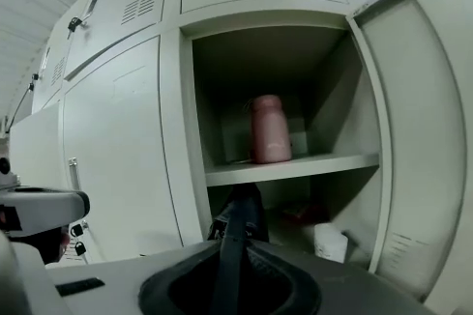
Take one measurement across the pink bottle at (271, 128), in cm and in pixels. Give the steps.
Real span ~ 7.2 cm
Endpoints: (250, 130), (287, 128)
Span in the image = sqrt((287 - 250)**2 + (130 - 128)**2) = 37 px
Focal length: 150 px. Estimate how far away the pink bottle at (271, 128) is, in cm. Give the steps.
Distance from the camera = focal length * real span / span in the image = 150 * 7.2 / 37 = 29.2 cm
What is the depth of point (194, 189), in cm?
16.7
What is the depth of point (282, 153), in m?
0.268
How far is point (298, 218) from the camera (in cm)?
44.2
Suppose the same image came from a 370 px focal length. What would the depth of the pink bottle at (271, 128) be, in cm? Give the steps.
Distance from the camera = focal length * real span / span in the image = 370 * 7.2 / 37 = 72.0 cm
